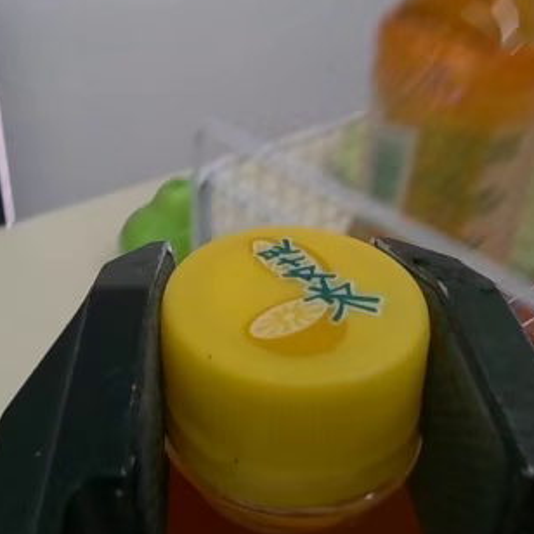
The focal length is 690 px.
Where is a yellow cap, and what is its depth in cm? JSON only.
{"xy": [293, 328], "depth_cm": 7.4}
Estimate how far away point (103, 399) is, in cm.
6.3
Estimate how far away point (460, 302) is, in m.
0.08
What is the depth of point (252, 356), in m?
0.07
